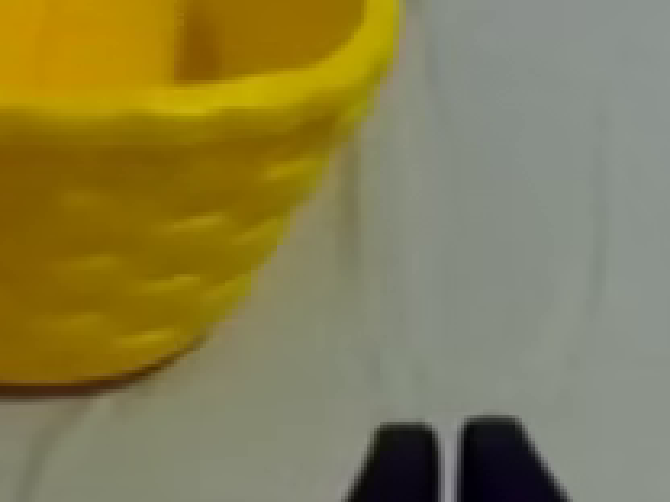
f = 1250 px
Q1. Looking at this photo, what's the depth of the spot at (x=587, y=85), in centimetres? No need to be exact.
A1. 53 centimetres

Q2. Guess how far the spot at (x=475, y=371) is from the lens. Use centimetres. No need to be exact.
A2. 39 centimetres

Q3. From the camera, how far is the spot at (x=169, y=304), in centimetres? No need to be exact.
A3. 33 centimetres

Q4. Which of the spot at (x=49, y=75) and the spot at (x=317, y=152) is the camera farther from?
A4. The spot at (x=49, y=75)

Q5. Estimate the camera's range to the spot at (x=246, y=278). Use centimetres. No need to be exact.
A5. 35 centimetres

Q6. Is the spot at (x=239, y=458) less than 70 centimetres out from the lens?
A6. Yes

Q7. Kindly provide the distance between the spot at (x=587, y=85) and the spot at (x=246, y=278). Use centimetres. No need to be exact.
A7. 23 centimetres

